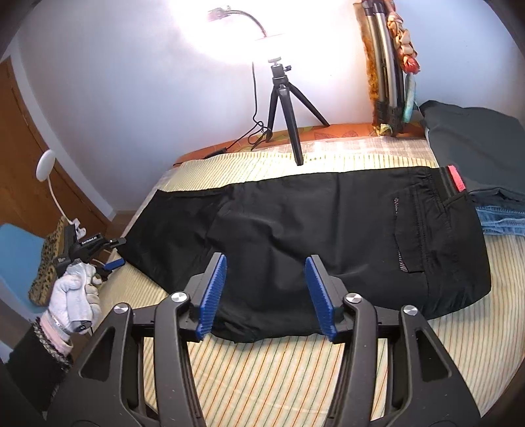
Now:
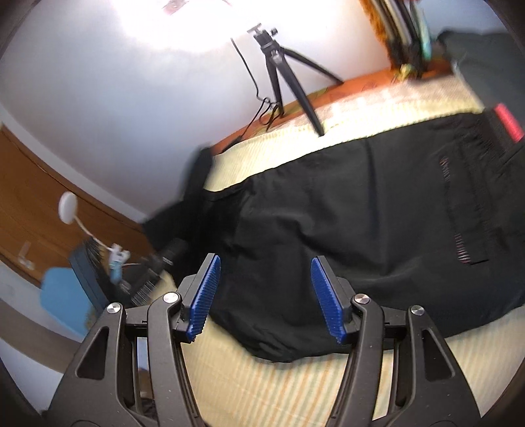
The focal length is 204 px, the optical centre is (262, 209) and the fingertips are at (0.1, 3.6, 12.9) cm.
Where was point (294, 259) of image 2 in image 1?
[262, 256]
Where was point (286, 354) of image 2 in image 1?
[249, 333]
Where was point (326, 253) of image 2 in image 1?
[289, 253]
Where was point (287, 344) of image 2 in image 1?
[250, 325]
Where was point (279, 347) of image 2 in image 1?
[242, 326]
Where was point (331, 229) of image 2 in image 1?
[298, 235]
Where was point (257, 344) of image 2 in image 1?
[222, 323]
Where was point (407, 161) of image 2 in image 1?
[367, 195]
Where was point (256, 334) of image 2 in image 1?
[222, 314]
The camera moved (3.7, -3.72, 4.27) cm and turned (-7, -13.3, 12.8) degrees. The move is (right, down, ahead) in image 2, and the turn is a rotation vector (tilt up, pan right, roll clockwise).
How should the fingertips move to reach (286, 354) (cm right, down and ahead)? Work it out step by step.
Match in image 1: (249, 333)
Lens distortion: too large to triangulate
Depth by eye: about 15.8 cm
Right of the camera: about 2.3 cm
Down from the camera: about 13.8 cm
Offset = (right, down, depth) - fingertips = (2.3, 13.8, 15.8) - (0.1, 3.6, 12.9) = (2.2, 10.2, 2.9) cm
Would closing now pinch that exact spot? no
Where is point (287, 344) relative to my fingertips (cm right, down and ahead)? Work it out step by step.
Match in image 1: (250, 325)
Lens distortion: too large to triangulate
Depth by eye: about 16.5 cm
Right of the camera: about 2.4 cm
Down from the camera: about 13.0 cm
Offset = (right, down, depth) - fingertips = (2.4, 13.0, 16.5) - (0.1, 3.6, 12.9) = (2.3, 9.4, 3.6) cm
Would closing now pinch that exact spot? no
